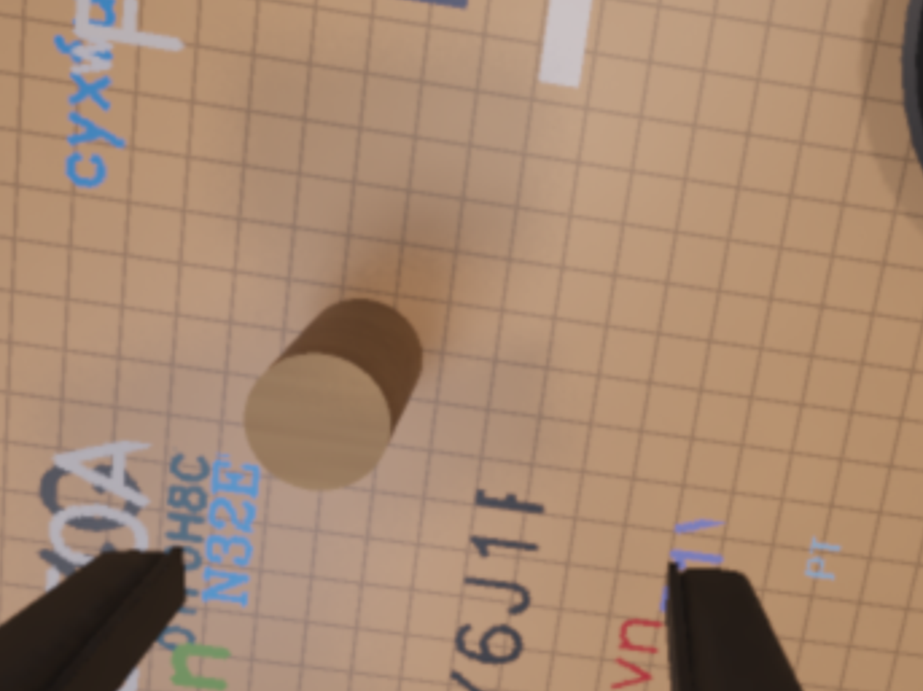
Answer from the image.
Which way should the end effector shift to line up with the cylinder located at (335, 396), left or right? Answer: Confirmed: left.
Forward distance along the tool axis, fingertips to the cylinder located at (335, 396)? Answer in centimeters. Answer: About 11.5 cm along the axis.
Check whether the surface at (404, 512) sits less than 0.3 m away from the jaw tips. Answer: Yes.
